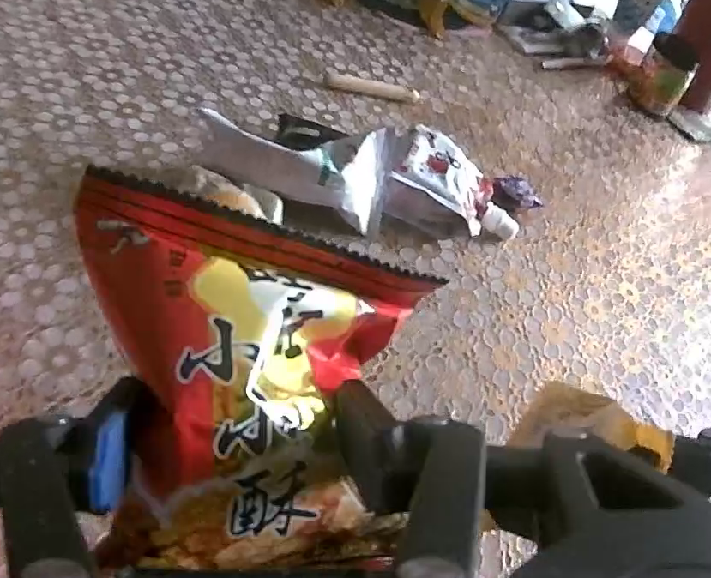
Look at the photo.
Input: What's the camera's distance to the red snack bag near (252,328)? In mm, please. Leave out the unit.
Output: 138
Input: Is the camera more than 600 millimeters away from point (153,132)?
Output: no
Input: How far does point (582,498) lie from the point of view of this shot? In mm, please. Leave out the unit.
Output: 80
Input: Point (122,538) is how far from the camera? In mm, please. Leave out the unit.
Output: 133
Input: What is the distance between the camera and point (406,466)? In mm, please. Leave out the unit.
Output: 113
